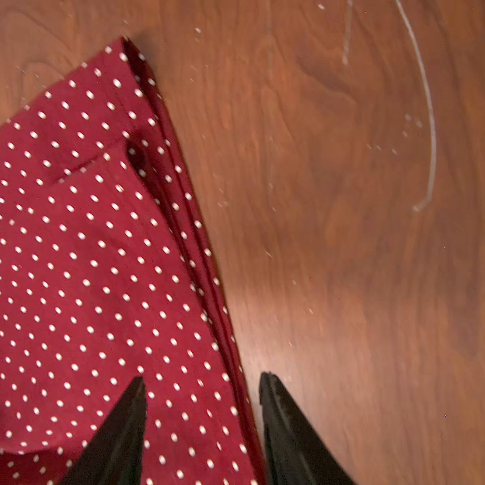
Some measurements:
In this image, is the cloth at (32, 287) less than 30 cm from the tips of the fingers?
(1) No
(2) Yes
(2)
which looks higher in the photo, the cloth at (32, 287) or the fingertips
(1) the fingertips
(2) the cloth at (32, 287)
(2)
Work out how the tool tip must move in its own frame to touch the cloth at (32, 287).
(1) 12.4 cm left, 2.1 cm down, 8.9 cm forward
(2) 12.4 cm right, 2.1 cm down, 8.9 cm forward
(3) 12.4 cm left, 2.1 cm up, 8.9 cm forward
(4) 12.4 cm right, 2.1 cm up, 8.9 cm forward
(1)
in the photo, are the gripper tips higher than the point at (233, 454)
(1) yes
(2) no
(1)
